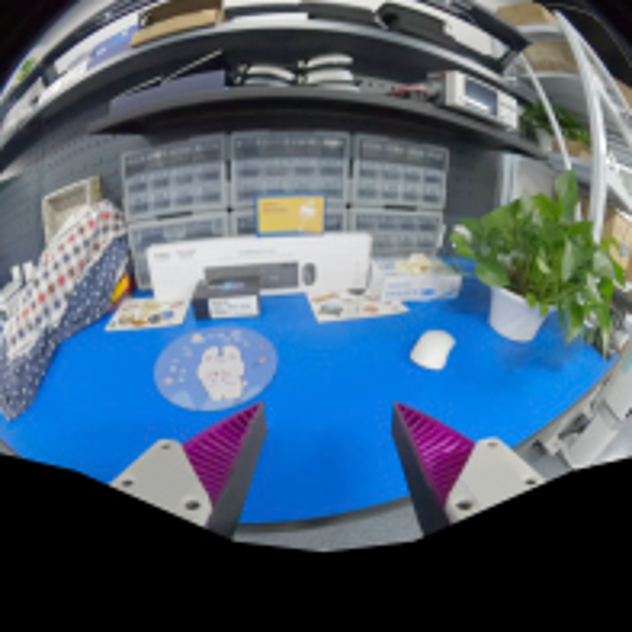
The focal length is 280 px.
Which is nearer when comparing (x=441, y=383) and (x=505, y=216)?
(x=441, y=383)

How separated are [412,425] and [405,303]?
0.55 m

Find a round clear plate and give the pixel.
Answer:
(216, 367)

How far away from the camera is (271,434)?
335mm

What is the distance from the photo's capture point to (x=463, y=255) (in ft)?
1.58

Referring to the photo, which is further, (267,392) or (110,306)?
(110,306)

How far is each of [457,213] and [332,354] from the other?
742 mm

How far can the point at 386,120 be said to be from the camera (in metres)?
0.67

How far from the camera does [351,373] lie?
0.44 metres

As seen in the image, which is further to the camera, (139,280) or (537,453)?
(537,453)

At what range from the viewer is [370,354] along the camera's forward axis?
479 millimetres

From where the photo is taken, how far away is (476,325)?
55.1 centimetres

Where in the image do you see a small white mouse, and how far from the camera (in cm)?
[434,348], 43.9 cm

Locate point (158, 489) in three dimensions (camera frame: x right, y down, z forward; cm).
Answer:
(-5.2, 5.9, 6.8)

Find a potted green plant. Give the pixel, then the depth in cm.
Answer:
(537, 255), 38.8 cm

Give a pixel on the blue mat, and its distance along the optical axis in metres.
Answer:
[319, 405], 0.380 metres

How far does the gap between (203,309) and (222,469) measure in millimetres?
504

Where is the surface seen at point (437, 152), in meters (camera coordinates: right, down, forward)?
(0.321, -0.428, 0.598)

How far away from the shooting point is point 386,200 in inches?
25.74

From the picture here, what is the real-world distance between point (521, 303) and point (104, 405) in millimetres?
754

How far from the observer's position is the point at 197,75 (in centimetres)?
36.2
